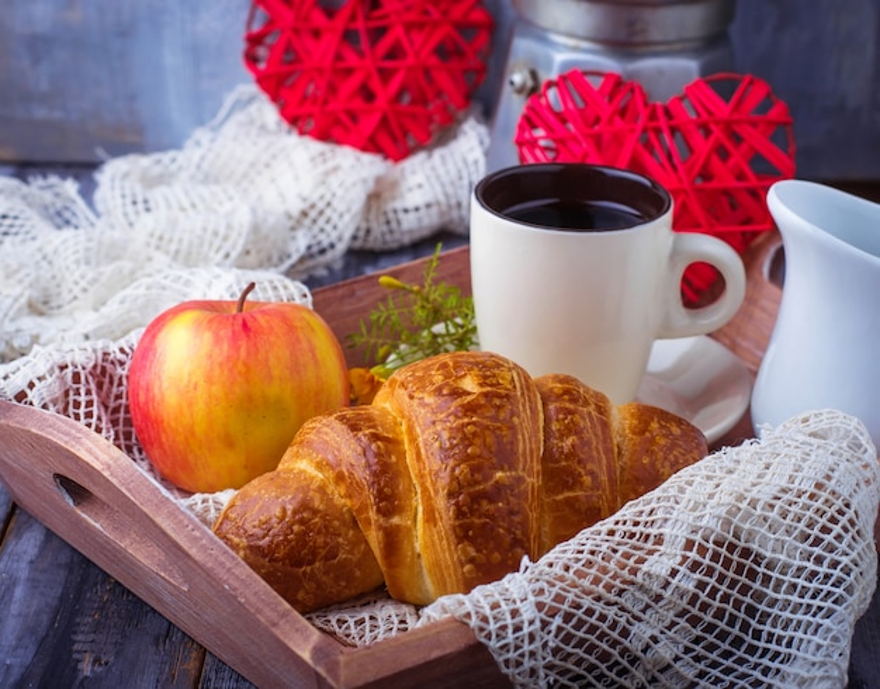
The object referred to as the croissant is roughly 13.7 cm long.
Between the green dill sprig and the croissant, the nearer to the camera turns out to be the croissant.
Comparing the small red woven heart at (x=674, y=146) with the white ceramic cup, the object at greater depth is the small red woven heart.
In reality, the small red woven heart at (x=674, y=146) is 10.3 cm wide.
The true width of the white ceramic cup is 9.0 cm.
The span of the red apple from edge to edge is 7.0 cm.
